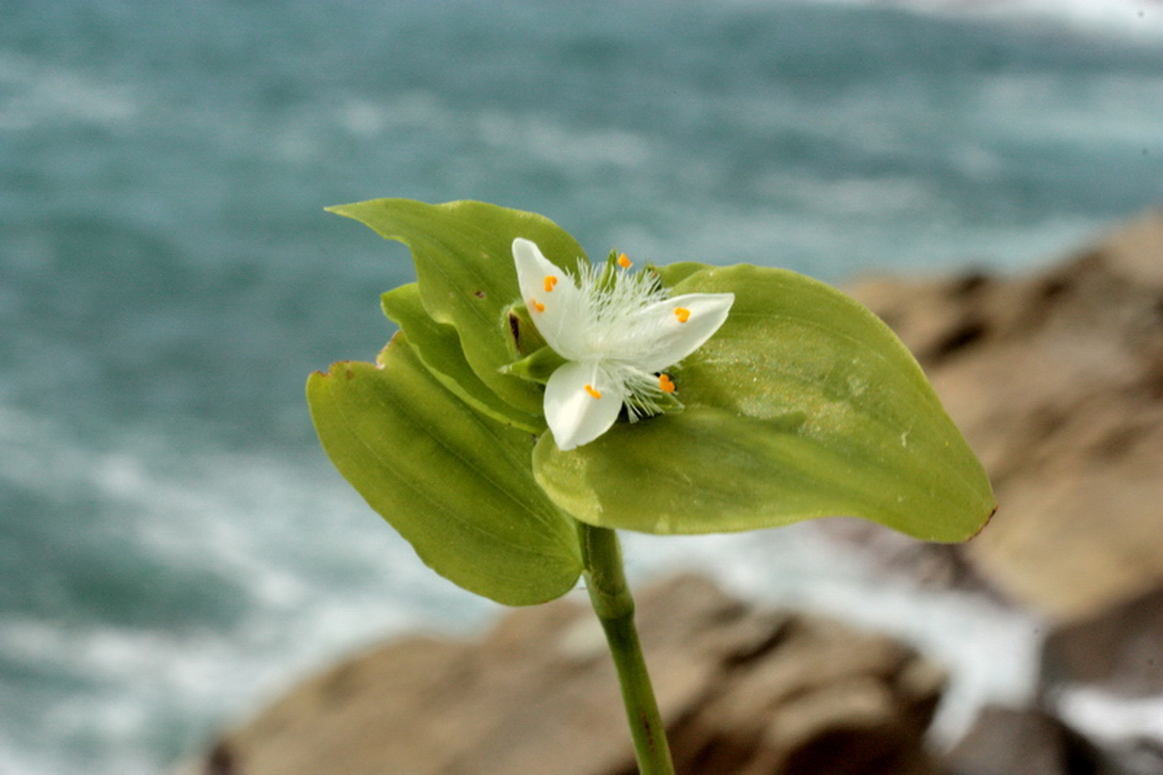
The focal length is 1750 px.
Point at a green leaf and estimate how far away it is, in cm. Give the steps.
Position in the image: (782, 428)
Edge pixels: (538, 445), (948, 419)
Span in pixels = √((948 - 538)² + (445 - 419)²) = 411 px
True span ≈ 3.4 cm
Depth = focal length · true span / span in pixels = 1750 · 3.4 / 411 = 14.5 cm
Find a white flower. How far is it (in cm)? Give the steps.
Position in the image: (609, 340)
Edge pixels: (537, 329), (705, 340)
Span in pixels = √((705 - 537)² + (340 - 329)²) = 168 px
True span ≈ 1.4 cm
Depth = focal length · true span / span in pixels = 1750 · 1.4 / 168 = 14.6 cm
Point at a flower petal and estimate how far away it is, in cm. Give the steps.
Position in the image: (550, 298)
Edge pixels: (519, 237), (577, 355)
Span in pixels = √((577 - 519)² + (355 - 237)²) = 131 px
True span ≈ 1.1 cm
Depth = focal length · true span / span in pixels = 1750 · 1.1 / 131 = 14.7 cm
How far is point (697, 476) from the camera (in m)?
0.14
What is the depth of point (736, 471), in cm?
14.3
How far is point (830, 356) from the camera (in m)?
0.15
